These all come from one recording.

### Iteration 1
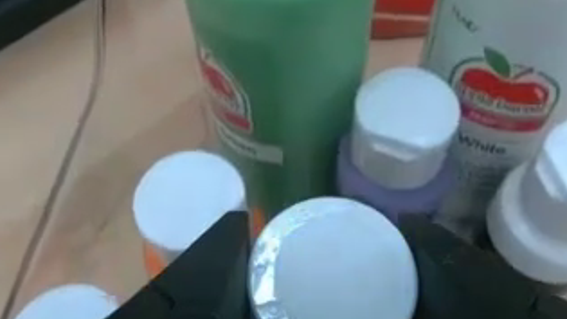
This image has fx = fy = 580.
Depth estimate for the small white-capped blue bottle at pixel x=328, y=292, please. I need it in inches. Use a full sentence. The small white-capped blue bottle at pixel x=328, y=292 has a depth from the camera of 3.4 in.
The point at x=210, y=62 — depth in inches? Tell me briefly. The depth of the point at x=210, y=62 is 6.1 in.
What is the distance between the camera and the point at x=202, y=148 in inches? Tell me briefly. The depth at the point at x=202, y=148 is 10.6 in.
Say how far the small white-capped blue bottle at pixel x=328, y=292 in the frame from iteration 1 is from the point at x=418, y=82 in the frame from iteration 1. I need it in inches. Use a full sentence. A string stretched from the small white-capped blue bottle at pixel x=328, y=292 in the frame from iteration 1 to the point at x=418, y=82 in the frame from iteration 1 would measure 3.2 in.

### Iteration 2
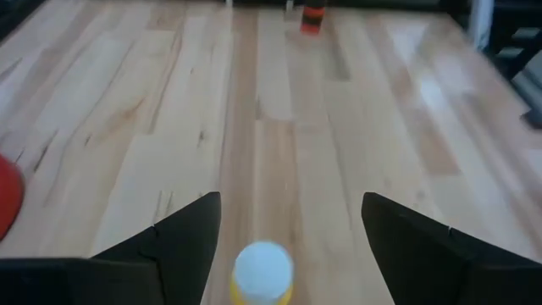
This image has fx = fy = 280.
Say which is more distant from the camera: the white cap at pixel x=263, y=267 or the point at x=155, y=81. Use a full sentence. Of the white cap at pixel x=263, y=267 and the point at x=155, y=81, the more remote from the camera is the point at x=155, y=81.
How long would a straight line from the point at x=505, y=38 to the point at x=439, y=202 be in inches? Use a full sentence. Taking depth into account, the point at x=505, y=38 and the point at x=439, y=202 are 19.7 in apart.
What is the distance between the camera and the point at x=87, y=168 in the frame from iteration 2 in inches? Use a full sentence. The point at x=87, y=168 in the frame from iteration 2 lies at roughly 10.5 in from the camera.
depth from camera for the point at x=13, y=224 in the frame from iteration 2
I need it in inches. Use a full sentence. From the lens, the point at x=13, y=224 in the frame from iteration 2 is about 9.0 in away.
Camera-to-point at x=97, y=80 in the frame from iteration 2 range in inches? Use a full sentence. The distance between the lens and the point at x=97, y=80 in the frame from iteration 2 is 13.5 in.
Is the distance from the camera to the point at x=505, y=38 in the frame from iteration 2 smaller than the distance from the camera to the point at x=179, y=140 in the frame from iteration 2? no
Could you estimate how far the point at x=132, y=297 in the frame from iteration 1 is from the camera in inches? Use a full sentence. The depth at the point at x=132, y=297 in the frame from iteration 1 is 2.8 in.
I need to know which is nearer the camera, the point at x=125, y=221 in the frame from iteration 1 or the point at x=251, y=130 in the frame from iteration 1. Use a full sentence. Looking at the point at x=125, y=221 in the frame from iteration 1 and the point at x=251, y=130 in the frame from iteration 1, the camera sits closer to the point at x=251, y=130 in the frame from iteration 1.
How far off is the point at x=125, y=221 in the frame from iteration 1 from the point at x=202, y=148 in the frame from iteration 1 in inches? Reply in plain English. Straight-line distance, the point at x=202, y=148 in the frame from iteration 1 to the point at x=125, y=221 in the frame from iteration 1: 1.9 in.
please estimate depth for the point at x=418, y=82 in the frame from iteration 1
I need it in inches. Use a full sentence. Looking through the camera, the point at x=418, y=82 in the frame from iteration 1 is about 6.0 in away.
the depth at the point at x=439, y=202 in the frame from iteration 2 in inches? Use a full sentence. The depth of the point at x=439, y=202 in the frame from iteration 2 is 10.5 in.
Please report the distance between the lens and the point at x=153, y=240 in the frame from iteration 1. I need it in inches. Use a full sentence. The distance from the camera to the point at x=153, y=240 in the frame from iteration 1 comes out to 5.3 in.
